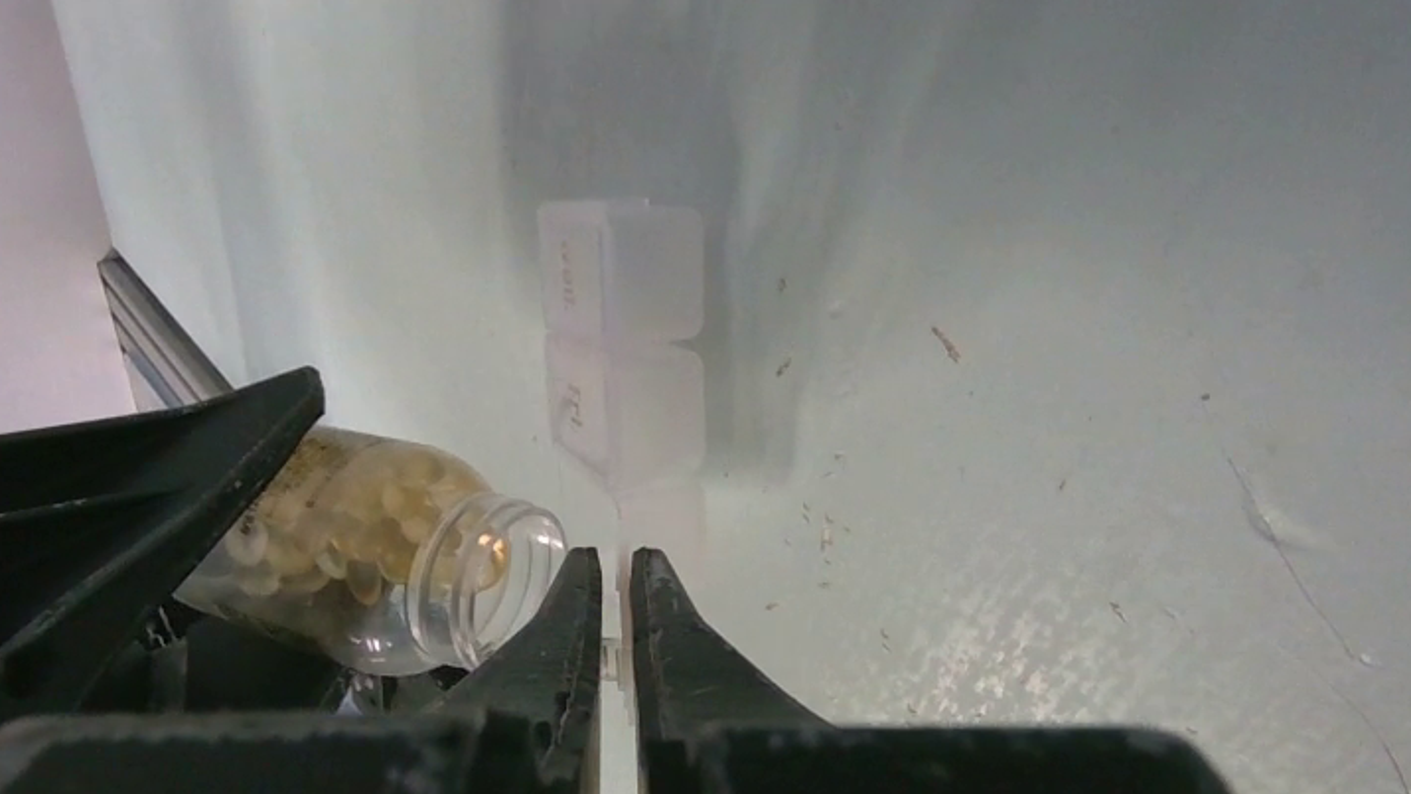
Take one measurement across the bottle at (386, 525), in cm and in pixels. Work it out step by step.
True size ≈ 4.9 cm
Edges: (336, 660), (417, 446)
Apparent size = √((417 - 336)² + (660 - 446)²) = 229 px
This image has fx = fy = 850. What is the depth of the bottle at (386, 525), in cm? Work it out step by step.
Distance from the camera = focal length · true size / apparent size = 850 · 4.9 / 229 = 18.2 cm
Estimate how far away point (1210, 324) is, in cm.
11.8
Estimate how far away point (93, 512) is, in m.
0.17
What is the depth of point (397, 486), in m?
0.17
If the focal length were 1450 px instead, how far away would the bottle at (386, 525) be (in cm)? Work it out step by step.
Distance from the camera = focal length · true size / apparent size = 1450 · 4.9 / 229 = 31.0 cm
